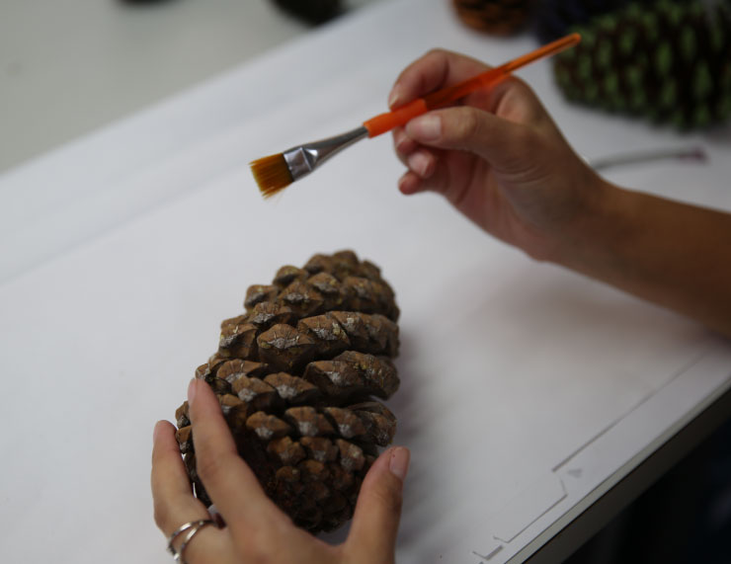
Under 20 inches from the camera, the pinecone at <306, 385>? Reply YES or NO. YES.
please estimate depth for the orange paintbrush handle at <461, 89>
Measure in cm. Around 47.7 centimeters.
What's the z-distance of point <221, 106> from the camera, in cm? Around 61.6 centimeters.
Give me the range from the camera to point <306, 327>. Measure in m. Around 0.400 meters.
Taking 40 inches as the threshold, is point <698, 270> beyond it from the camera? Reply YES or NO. NO.
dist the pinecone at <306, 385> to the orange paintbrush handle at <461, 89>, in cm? Around 18.4 centimeters.
